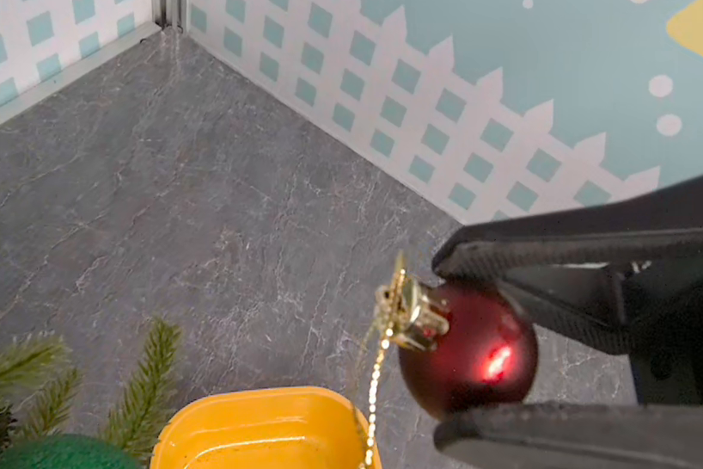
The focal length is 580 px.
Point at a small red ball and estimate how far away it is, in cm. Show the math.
Pixel: (480, 361)
Endpoints: (399, 360), (533, 328)
Size in the image = √((533 − 399)² + (360 − 328)²) = 138 px
True size ≈ 2.4 cm
Distance = focal length × true size ÷ size in the image = 580 × 2.4 ÷ 138 = 10.1 cm
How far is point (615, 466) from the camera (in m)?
0.094
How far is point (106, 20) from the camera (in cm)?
71.9
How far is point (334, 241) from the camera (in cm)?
62.4
